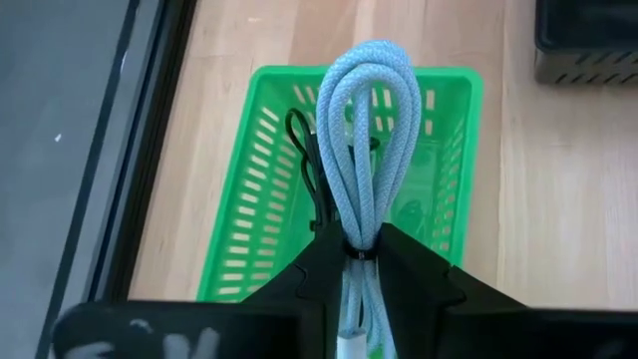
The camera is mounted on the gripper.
Distance, the green basket at [261, 189] to the spot at [464, 112]? Roughly 11.1 cm.
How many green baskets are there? One green basket
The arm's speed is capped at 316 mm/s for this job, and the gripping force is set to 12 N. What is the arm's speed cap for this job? The arm's speed is capped at 316 mm/s.
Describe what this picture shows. A black gripper holds a bundled light-blue cord above a green plastic basket with black cables in it, on a wooden surface.
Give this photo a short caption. Gripper holding a bundled cord
